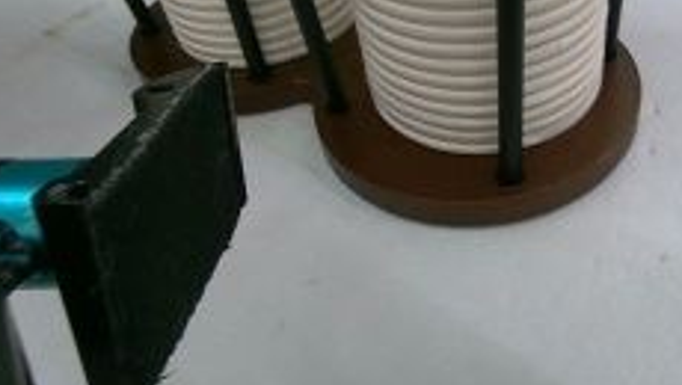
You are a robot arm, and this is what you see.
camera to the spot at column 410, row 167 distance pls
18.8cm
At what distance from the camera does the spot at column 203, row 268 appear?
9.6cm
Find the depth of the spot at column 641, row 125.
19.5cm
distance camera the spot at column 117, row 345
7.7cm
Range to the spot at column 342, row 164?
19.6cm
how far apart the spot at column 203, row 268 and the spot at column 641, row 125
15.6cm
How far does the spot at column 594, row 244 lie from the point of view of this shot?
16.9cm
